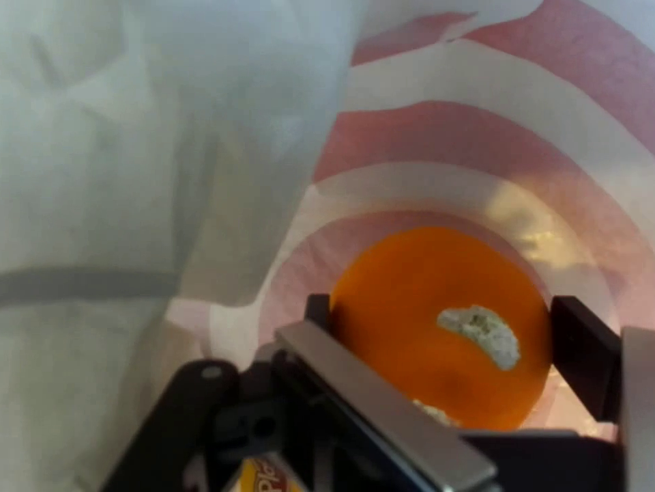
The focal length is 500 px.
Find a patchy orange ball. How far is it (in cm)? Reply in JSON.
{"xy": [426, 297], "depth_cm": 14.6}
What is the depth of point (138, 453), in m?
0.082
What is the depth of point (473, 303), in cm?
14.5
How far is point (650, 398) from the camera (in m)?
0.098
